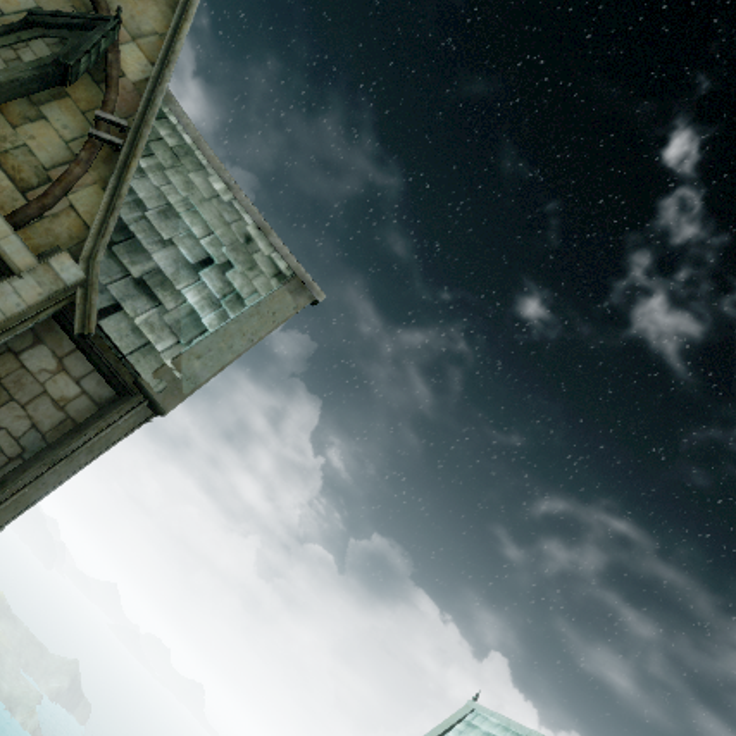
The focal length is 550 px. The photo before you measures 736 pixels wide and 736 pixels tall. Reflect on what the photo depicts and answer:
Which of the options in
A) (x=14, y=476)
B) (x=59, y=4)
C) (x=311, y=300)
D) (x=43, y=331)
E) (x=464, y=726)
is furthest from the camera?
(x=464, y=726)

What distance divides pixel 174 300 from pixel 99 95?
393 centimetres

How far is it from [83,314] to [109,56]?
5.01 metres

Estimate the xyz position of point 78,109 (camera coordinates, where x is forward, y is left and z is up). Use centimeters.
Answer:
(981, 519, 467)

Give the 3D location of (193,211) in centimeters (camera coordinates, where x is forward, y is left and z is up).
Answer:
(1212, 385, 352)

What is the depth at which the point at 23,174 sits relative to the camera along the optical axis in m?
9.19

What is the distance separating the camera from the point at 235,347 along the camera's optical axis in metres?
11.5

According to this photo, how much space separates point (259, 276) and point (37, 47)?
5735mm

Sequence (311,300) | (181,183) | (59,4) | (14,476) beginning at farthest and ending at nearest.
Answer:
1. (311,300)
2. (181,183)
3. (59,4)
4. (14,476)

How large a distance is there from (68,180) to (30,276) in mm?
1895

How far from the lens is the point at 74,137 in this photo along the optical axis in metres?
9.70

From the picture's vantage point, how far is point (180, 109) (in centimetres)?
1289

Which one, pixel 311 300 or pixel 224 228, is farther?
pixel 311 300

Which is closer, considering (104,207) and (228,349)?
(104,207)

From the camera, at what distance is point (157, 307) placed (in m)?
10.5

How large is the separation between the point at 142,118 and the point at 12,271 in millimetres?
3760

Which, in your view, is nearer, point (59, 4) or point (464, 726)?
point (59, 4)

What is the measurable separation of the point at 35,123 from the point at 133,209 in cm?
213

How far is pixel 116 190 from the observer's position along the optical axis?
9.69 m

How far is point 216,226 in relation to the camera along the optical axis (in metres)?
12.4

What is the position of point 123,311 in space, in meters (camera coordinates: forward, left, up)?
(9.95, 4.38, 1.07)

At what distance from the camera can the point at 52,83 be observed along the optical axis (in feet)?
31.3

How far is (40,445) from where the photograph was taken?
29.3 ft
